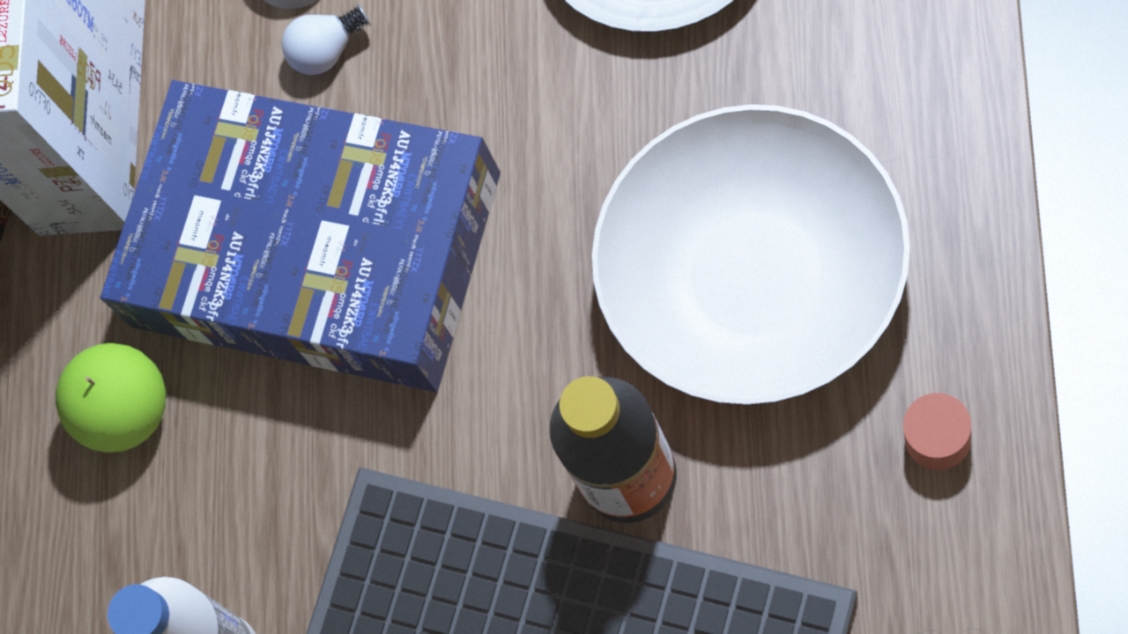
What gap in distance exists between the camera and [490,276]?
4.734ft

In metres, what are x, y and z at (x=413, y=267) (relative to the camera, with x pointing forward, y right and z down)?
(1.390, -0.088, -0.029)

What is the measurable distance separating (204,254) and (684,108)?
0.997 feet

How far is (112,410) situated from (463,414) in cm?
20.6

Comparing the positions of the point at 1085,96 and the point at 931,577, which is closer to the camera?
the point at 931,577

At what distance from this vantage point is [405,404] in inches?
56.15

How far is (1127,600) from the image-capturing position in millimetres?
1913

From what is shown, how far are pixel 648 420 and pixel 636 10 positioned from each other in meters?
0.307

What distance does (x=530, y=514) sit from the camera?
54.21 inches

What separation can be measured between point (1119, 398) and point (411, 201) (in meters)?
0.797

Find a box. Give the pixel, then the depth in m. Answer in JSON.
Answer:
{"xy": [303, 234], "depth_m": 1.409}

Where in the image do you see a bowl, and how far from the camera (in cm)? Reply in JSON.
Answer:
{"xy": [751, 254], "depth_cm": 141.5}

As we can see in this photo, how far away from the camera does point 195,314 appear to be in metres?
1.404

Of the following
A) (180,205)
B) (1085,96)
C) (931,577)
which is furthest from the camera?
(1085,96)

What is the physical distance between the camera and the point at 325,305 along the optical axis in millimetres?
1392

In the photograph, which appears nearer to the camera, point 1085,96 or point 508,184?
point 508,184

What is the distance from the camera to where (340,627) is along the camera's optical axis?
1.372 m

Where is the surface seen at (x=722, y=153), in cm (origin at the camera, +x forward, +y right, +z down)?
(142.1, 9.4, -9.7)

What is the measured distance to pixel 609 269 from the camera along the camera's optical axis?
1397 millimetres
